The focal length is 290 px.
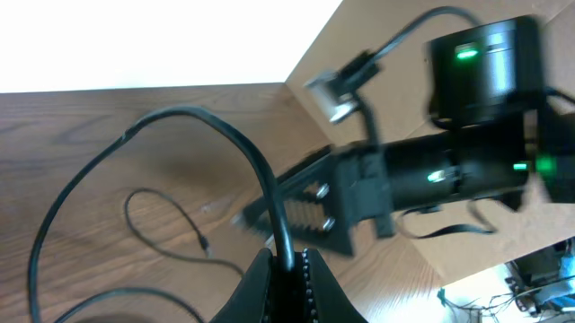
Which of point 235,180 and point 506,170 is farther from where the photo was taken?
point 235,180

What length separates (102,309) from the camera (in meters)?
0.36

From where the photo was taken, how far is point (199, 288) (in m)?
0.45

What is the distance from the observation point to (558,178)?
6.97 inches

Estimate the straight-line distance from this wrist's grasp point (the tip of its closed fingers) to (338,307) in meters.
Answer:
0.04

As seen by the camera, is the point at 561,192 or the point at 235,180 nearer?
the point at 561,192

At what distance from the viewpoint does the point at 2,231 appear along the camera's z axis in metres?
0.35

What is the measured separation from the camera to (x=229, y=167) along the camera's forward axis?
63.4cm

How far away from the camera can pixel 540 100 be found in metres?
0.19

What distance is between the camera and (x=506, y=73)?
0.624ft

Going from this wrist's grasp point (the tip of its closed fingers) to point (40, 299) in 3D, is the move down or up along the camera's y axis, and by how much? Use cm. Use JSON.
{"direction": "down", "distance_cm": 12.7}

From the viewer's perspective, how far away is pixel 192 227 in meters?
0.50

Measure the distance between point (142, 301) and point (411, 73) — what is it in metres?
0.78

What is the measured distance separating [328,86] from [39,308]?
0.40 metres

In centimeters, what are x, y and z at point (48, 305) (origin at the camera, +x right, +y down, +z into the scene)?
(-28.3, 16.8, 33.8)

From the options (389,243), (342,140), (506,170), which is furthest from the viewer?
(342,140)

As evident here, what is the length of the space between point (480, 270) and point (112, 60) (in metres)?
1.01

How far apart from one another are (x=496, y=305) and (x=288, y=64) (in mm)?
3165

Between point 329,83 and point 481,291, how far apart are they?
3397mm

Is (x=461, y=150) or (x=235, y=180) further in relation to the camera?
(x=235, y=180)

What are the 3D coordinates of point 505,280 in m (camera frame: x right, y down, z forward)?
(2.376, 1.309, 3.187)

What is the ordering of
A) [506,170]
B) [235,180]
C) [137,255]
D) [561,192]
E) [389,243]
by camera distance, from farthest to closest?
[389,243] > [235,180] > [137,255] > [506,170] > [561,192]

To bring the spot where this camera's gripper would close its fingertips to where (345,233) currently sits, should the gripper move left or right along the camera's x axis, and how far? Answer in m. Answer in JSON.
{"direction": "right", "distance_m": 0.036}

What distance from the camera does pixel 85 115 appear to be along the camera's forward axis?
1.667ft

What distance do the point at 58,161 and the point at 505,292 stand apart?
3.91m

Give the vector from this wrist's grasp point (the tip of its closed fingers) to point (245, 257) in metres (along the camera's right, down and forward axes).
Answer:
(-0.079, 0.139, 0.430)

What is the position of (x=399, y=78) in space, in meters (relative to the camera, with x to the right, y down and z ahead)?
(0.297, -0.227, 0.791)
